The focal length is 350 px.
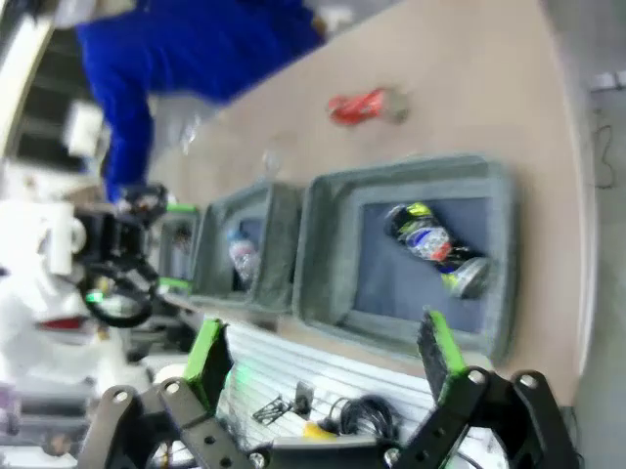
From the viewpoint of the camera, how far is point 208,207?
77.9 cm

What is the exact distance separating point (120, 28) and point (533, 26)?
37.17 inches

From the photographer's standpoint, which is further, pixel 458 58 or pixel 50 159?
pixel 50 159

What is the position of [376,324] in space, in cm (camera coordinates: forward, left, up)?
(48.4, -8.7, -11.6)

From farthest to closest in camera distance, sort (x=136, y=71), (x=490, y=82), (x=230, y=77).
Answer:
1. (x=230, y=77)
2. (x=136, y=71)
3. (x=490, y=82)

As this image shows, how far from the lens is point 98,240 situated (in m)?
0.373

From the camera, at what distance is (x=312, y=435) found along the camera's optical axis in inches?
26.27

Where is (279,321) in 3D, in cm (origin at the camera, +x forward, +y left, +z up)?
(66.2, 6.5, -15.2)

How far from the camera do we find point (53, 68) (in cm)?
432.7

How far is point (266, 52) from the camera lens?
93.5 centimetres

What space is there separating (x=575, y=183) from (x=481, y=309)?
182 mm

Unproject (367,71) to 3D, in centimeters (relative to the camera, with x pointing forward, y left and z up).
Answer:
(57.0, -9.3, 29.6)

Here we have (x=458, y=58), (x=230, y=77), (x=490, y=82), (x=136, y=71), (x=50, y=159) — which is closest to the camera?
(x=490, y=82)

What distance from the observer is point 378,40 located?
55.7cm

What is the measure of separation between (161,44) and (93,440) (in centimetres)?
100.7

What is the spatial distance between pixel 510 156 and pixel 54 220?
52.6 cm

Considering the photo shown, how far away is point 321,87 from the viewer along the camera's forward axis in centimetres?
66.0

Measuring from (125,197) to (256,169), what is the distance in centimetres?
42.1

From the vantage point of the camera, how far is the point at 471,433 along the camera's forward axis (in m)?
0.487

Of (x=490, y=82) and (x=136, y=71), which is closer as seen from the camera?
(x=490, y=82)

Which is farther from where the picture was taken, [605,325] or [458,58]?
[605,325]

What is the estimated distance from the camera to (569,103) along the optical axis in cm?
31.8

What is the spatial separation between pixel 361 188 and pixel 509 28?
32.6 cm
